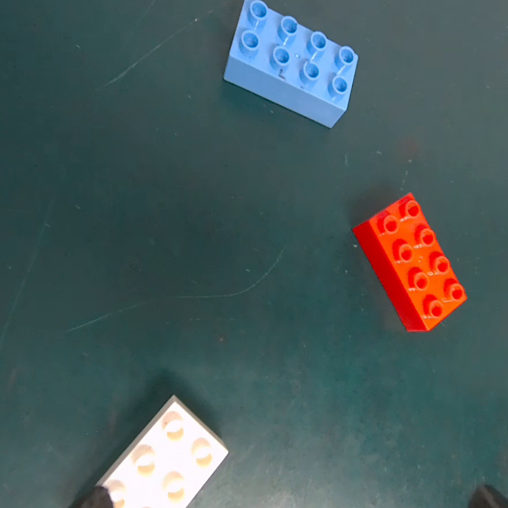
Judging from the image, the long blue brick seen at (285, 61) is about 62 millimeters long.
